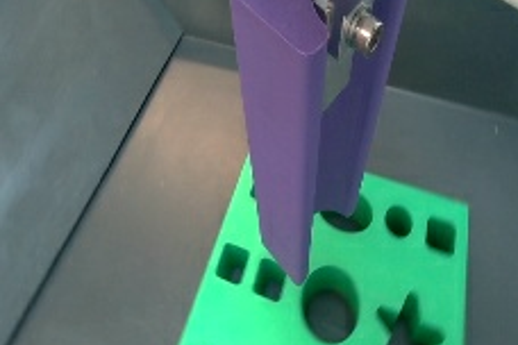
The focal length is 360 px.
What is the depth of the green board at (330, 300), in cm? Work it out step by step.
True size ~ 23.5 cm
Edge pixels: (198, 296), (463, 304)
Apparent size = sqrt((463 - 198)**2 + (304 - 296)**2) = 265 px
Distance from the camera = focal length * true size / apparent size = 360 * 23.5 / 265 = 31.9 cm
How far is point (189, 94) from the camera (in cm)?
50.7
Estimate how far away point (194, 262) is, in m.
0.39
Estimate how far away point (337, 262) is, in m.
0.33
